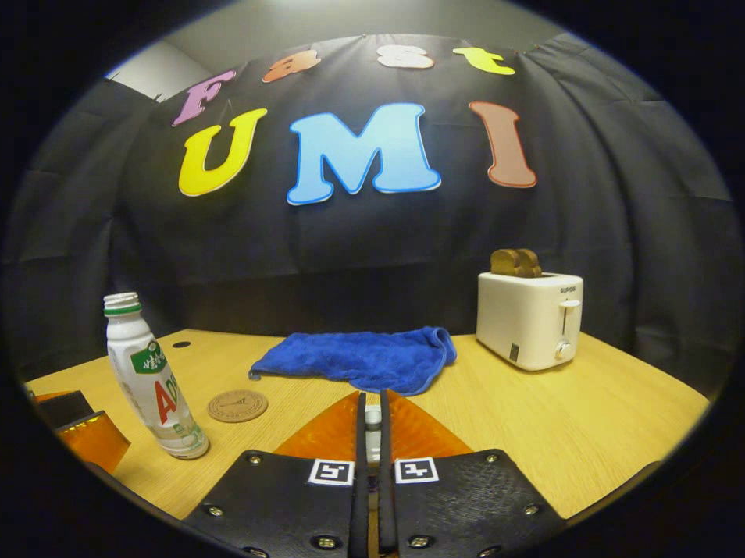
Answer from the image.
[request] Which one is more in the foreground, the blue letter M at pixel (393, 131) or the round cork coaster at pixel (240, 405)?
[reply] The round cork coaster.
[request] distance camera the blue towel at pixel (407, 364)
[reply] 37.8 cm.
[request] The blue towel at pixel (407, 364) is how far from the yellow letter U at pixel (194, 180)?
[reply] 81.6 cm.
